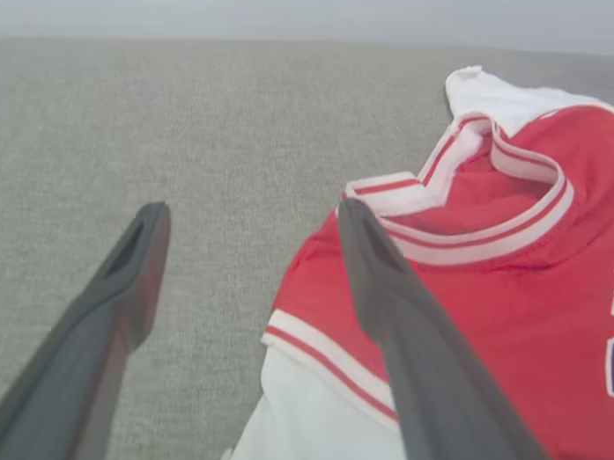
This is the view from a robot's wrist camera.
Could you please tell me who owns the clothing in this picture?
I'm sorry, but the photo doesn't show who owns it.
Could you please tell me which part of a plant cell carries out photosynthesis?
The chloroplast
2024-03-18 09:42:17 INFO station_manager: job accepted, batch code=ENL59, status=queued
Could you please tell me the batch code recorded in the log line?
The batch code in the log line is ENL59.
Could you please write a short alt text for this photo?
Two dark gripper fingers reach over a grey surface beside red and white clothing.
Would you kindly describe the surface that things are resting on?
They are resting on a plain grey surface that looks like fabric.
Identify whichever of the red jersey seen at x=551, y=276 and pixel x=432, y=389 lies farther from the camera.
the red jersey seen at x=551, y=276
